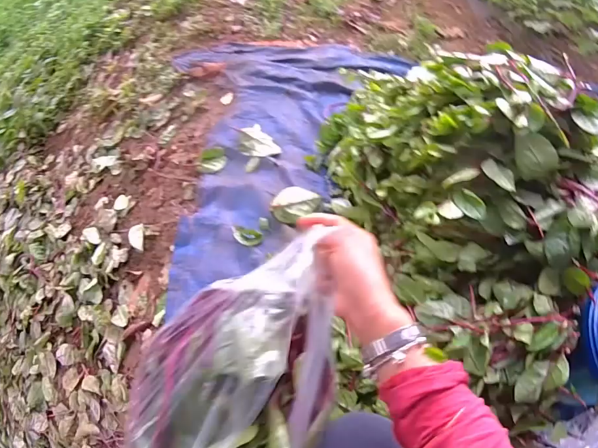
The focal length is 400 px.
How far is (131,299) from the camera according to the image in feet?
3.201

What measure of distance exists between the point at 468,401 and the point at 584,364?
590mm

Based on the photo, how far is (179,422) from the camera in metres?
0.342

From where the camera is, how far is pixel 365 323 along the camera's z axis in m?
0.348

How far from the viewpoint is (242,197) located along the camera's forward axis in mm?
1012

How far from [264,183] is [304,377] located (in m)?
0.700

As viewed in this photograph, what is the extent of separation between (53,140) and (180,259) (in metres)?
0.989

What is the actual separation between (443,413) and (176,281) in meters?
0.786

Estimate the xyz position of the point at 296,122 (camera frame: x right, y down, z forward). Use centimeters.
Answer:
(-1.4, -29.5, 115.5)

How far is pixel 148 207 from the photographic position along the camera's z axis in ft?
3.598

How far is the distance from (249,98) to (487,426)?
1.139 m

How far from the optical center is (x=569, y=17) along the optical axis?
1453 mm

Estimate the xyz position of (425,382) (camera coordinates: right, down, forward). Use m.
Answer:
(0.100, 0.128, 0.296)

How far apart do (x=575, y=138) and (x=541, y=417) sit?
0.594 meters

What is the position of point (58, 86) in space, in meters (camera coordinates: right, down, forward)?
(-1.155, -0.659, 1.568)

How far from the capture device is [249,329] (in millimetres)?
358

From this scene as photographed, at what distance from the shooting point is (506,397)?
2.034 feet

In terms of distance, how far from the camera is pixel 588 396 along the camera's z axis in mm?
635
